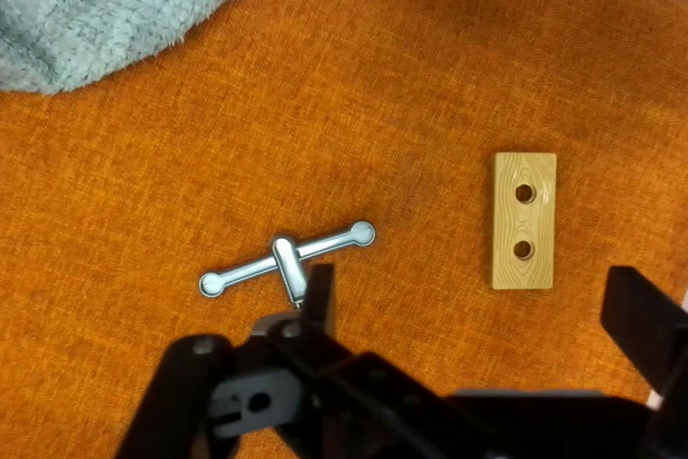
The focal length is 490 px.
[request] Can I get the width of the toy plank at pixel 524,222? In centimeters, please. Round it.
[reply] 4 centimeters
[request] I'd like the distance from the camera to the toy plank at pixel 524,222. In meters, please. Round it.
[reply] 0.31 meters
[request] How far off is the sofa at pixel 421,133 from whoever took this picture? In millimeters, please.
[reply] 320 millimeters
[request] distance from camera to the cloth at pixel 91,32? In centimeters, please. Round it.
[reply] 28 centimeters
